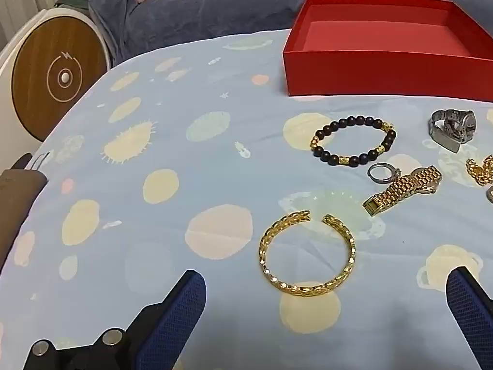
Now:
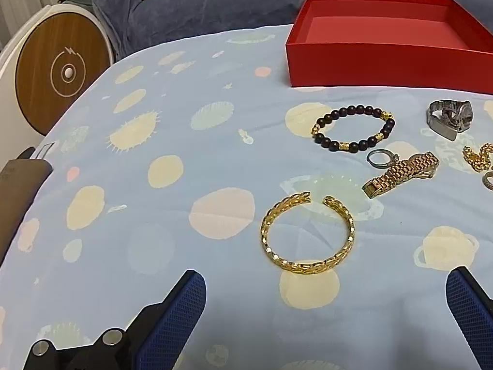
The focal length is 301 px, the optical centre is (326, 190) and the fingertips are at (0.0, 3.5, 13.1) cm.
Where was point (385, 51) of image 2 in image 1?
[386, 60]
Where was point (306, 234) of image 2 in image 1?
[306, 255]
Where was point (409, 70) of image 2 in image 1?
[410, 78]
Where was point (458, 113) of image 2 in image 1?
[462, 124]
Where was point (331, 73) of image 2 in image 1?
[330, 81]
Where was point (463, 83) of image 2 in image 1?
[465, 91]
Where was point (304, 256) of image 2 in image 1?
[303, 278]
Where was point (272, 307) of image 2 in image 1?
[272, 330]
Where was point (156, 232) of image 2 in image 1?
[153, 250]
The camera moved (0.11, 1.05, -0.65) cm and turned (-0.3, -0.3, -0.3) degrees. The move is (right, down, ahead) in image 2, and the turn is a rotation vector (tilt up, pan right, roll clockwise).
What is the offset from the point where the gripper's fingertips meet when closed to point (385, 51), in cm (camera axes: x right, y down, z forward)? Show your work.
Same point in image 1: (386, 60)
Lens distortion: too large to triangulate
Estimated depth ~ 26.8 cm
Right of the camera ~ 5.8 cm
Down from the camera ~ -13.5 cm
From the fingertips = (right, down, depth) - fingertips = (5.8, -13.5, 26.8) - (0.0, 3.5, 13.1) = (5.8, -17.0, 13.7) cm
Would the fingertips close on that exact spot? no
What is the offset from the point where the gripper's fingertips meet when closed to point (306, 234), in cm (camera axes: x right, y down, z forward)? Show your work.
Same point in image 1: (306, 255)
Lens distortion: small
Corrected for the turn = (306, 255) rotated by (0.3, 0.3, 0.3) degrees = (307, 253)
Parallax in y = 253 - 234 = 19 px
Pixels from centre = 253 - 190 = 63 px
Depth = (focal length * move down - pixels from centre * move ahead) / parallax = (301 * 1.05 - 63 * (-0.65)) / 19 = (316.05 - (-40.95)) / 19 = 357 / 19 = 18.8 cm
Right of the camera = (x - centre x) * depth / focal length = (306 - 326) * 18.8 / 301 = -1.2 cm
Down from the camera = (y - centre y) * depth / focal length = (234 - 190) * 18.8 / 301 = 2.7 cm
From the fingertips = (right, down, depth) - fingertips = (-1.2, 2.7, 18.8) - (0.0, 3.5, 13.1) = (-1.2, -0.8, 5.7) cm
Would the fingertips close on that exact spot? no
